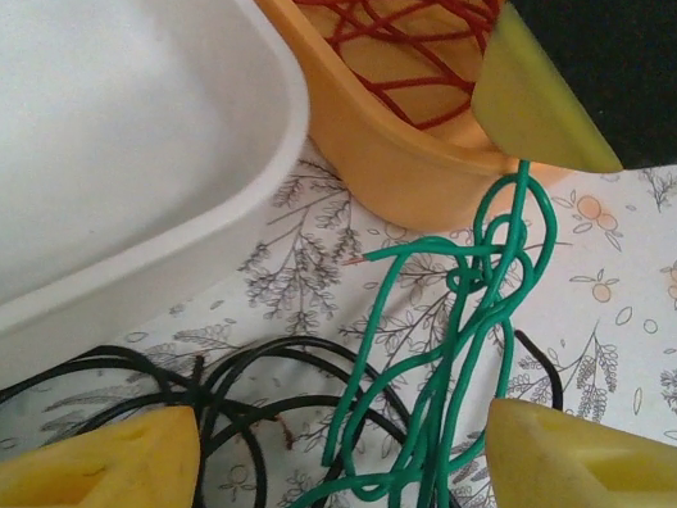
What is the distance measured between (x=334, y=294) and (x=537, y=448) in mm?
121

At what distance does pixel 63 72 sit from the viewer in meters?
0.215

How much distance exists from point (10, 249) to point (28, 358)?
0.196 feet

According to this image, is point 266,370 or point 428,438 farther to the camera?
point 266,370

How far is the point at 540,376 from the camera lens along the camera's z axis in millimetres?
187

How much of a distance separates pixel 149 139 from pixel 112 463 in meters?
0.162

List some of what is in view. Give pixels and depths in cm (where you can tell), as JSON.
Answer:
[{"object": "green cable", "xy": [449, 363]}, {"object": "black cable", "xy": [218, 388]}, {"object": "orange tray", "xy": [394, 175], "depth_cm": 16.6}]

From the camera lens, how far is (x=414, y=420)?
0.157 m

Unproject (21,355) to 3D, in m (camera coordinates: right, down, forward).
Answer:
(-0.084, 0.027, 0.130)

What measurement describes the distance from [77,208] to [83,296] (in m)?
0.091

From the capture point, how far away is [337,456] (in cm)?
16.1

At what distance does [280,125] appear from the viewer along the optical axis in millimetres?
152

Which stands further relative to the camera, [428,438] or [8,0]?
[8,0]

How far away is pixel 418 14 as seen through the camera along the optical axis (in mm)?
266

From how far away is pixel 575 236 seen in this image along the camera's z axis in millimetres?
218

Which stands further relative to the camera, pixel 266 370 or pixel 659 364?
pixel 659 364

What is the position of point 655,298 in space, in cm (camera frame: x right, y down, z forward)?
(13.3, 1.9, 21.0)

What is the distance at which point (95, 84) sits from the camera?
0.703 feet
